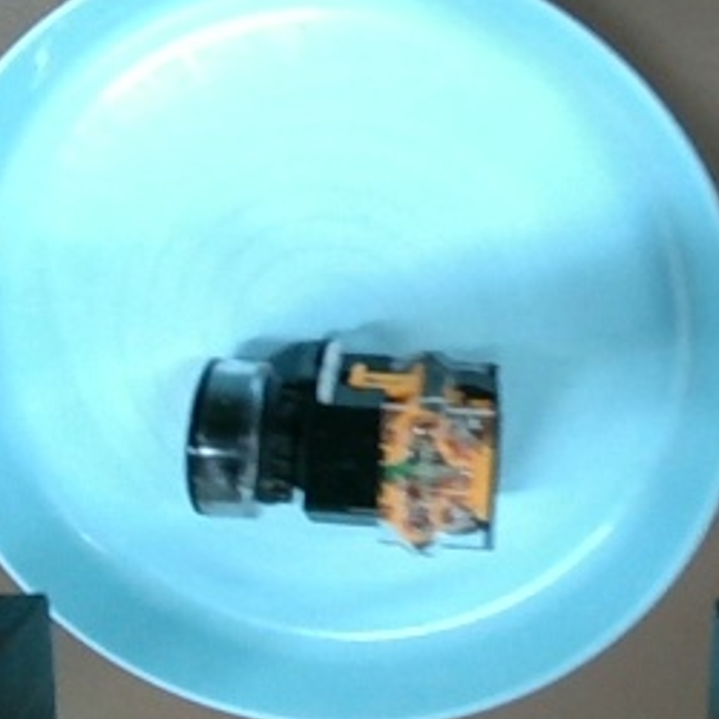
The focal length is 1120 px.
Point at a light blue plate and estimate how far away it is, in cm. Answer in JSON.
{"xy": [326, 110], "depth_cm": 24.3}
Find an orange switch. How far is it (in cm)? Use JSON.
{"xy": [358, 444], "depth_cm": 23.4}
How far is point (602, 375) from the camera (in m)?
0.255
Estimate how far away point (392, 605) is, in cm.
27.6
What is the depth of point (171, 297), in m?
0.259
